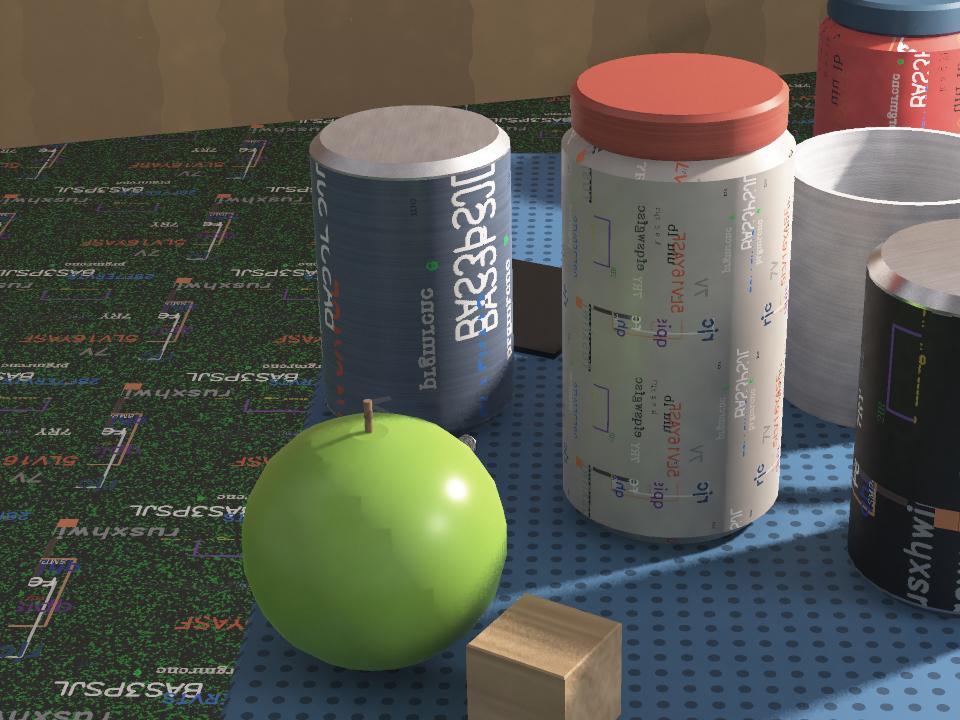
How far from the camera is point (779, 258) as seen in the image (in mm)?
627

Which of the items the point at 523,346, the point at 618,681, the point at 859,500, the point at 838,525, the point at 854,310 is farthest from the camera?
the point at 523,346

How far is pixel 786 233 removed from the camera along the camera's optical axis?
628 millimetres

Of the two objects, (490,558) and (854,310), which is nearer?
(490,558)

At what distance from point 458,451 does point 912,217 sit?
210 mm

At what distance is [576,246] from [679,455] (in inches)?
3.02

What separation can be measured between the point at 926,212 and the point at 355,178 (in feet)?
0.67

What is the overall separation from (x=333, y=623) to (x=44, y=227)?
2912 mm

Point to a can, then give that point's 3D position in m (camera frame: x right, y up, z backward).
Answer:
(415, 264), at (-0.023, 0.034, -0.698)

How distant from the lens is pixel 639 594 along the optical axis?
63.2 cm

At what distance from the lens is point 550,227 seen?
0.93m

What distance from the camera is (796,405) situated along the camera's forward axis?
2.462ft

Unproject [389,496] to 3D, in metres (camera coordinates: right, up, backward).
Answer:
(-0.026, -0.039, -0.558)

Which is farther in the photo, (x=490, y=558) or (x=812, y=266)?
(x=812, y=266)

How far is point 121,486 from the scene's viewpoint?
2524 millimetres

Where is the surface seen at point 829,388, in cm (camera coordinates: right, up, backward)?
(13.2, -1.1, -73.3)

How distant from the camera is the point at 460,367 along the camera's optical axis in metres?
0.72

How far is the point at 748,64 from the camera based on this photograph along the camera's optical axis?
64.0 cm
